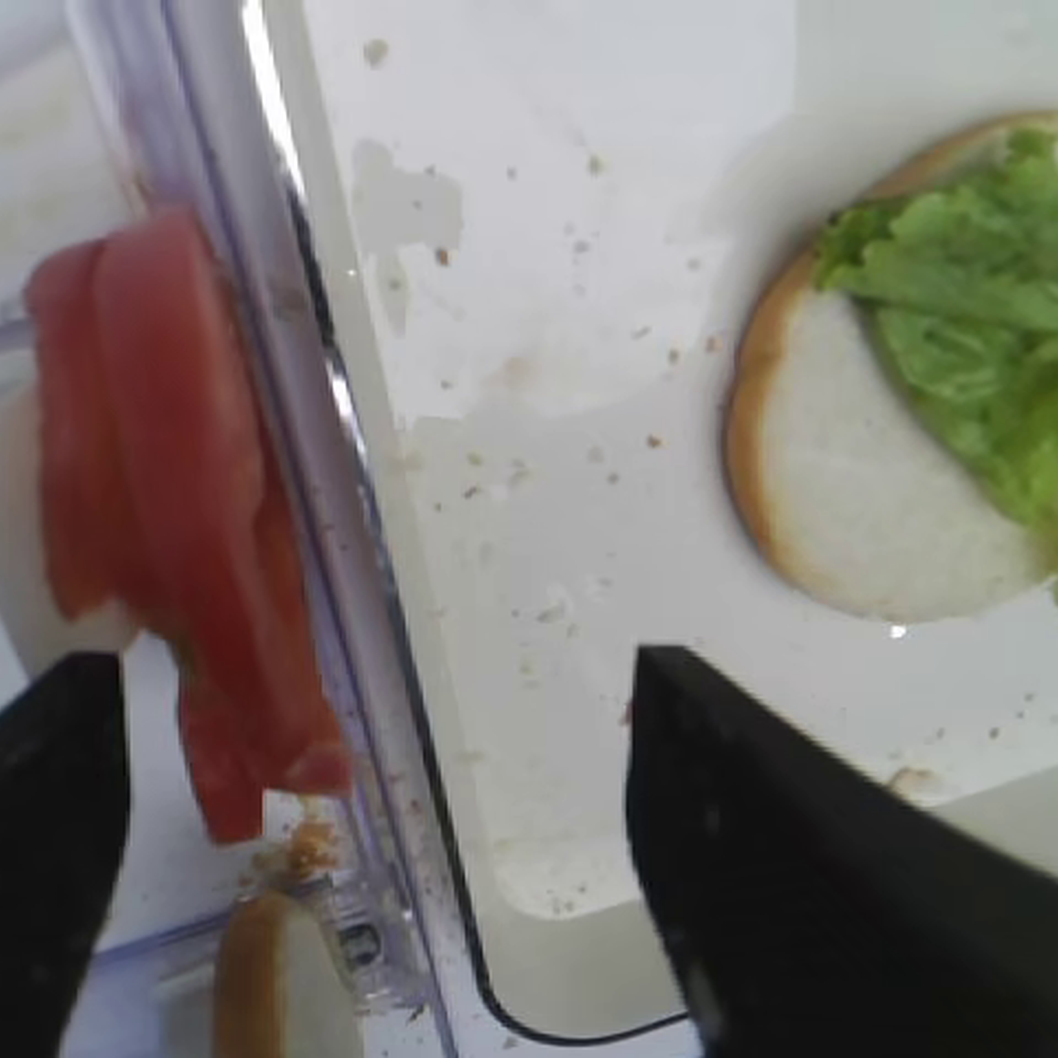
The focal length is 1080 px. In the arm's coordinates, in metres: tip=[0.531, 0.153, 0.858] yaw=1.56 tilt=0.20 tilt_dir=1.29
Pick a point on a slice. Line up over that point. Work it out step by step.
Slice: at (285, 1003)
Going straight down, the gripper lands at: (291, 458)
Offset right in the image ≈ -0.010 m
Offset up in the image ≈ -0.077 m
Image right, in the arm's axes = (cos(yaw), sin(yaw)) = (cos(1.56), sin(1.56)) = (0.011, 1.000)
Image up, in the arm's axes = (-sin(yaw), cos(yaw)) = (-1.000, 0.011)
Move = offset right × image right + offset up × image up = -0.010 × (0.011, 1.000) + (-0.077) × (-1.000, 0.011) = (0.077, -0.011) m
New position = tip + move = (0.531, 0.153) + (0.077, -0.011) = (0.608, 0.142) m
Distance to move = √(0.077² + (-0.011)²) = 0.078 m
Already lined up (within 0.02 m)? 0.078 ≥ 0.02, so no
